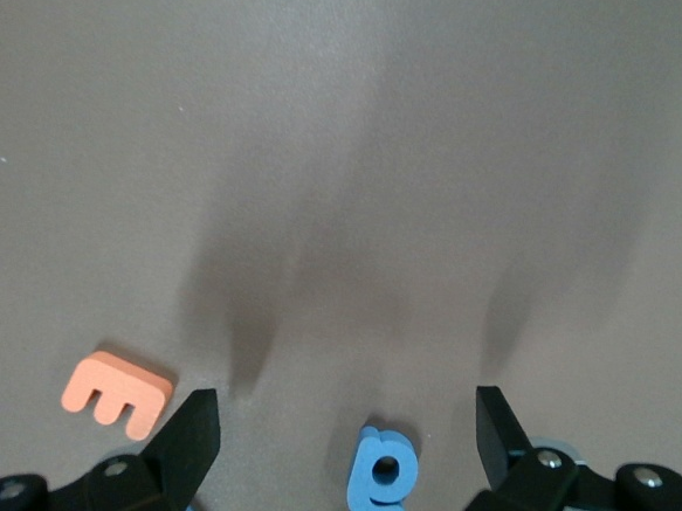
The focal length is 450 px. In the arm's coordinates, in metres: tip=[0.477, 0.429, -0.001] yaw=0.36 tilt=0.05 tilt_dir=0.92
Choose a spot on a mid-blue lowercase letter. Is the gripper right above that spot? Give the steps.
Mid-blue lowercase letter: pixel (385, 474)
Where the gripper would land: (347, 391)
Error right in the picture ≈ 0.014 m
Error up in the picture ≈ -0.033 m
Picture right, in the arm's axes = (cos(yaw), sin(yaw)) = (cos(0.36), sin(0.36)) = (0.936, 0.352)
Picture up, in the arm's axes = (-sin(yaw), cos(yaw)) = (-0.352, 0.936)
Move = error right · picture right + error up · picture up = 0.014 · (0.936, 0.352) + (-0.033) · (-0.352, 0.936) = (0.025, -0.026) m
New position = tip + move = (0.477, 0.429) + (0.025, -0.026) = (0.502, 0.403) m
Length of the move = √(0.025² + (-0.026)²) = 0.036 m
Lined up (within 0.02 m)? 0.036 ≥ 0.02, so no
